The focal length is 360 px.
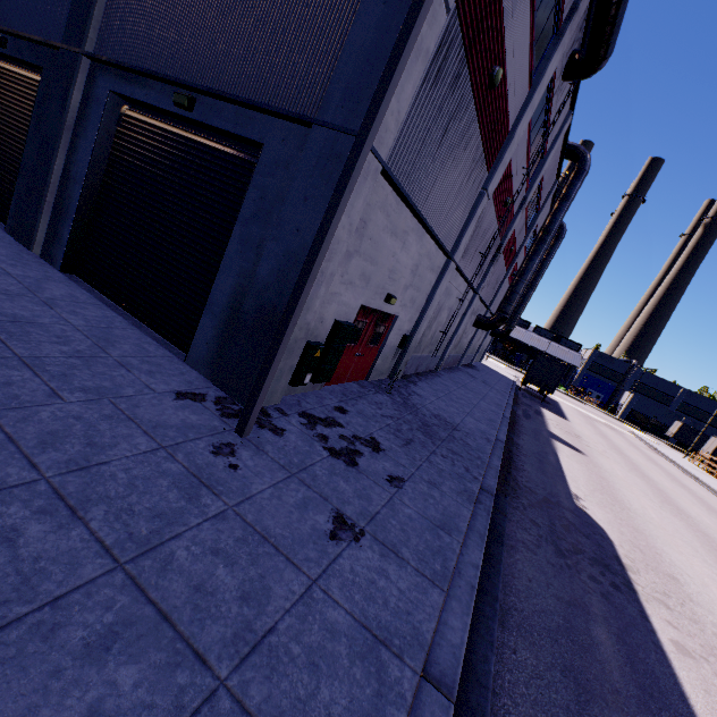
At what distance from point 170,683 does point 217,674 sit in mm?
308

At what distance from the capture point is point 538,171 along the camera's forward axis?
18.8 metres

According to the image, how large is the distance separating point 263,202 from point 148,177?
12.5 ft

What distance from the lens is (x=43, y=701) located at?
2.12 meters

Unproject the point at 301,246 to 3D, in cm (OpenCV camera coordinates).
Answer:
(-95, -186, 604)

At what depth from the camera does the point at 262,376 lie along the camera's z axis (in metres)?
5.44

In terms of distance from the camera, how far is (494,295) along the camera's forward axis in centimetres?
2730

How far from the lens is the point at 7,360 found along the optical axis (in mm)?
4886

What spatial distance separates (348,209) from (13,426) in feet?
17.5

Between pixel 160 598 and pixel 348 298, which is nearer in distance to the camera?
pixel 160 598

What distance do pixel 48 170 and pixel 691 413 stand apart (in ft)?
301

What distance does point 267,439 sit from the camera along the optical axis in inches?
232

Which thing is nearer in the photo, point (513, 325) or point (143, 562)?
point (143, 562)

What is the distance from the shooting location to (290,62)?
634cm

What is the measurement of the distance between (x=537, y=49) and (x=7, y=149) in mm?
16251

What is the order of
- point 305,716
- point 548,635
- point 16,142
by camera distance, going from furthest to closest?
point 16,142, point 548,635, point 305,716

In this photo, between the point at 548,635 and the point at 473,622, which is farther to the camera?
the point at 548,635

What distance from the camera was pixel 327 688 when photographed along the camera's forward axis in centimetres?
285

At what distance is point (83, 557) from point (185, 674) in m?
1.26

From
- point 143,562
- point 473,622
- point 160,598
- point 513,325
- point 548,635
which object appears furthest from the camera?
point 513,325

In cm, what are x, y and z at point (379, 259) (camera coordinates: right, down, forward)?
(50, -235, 856)

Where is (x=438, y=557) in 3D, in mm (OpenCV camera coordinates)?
(1097, 2730, 4987)

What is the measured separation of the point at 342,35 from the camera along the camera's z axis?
5924 mm
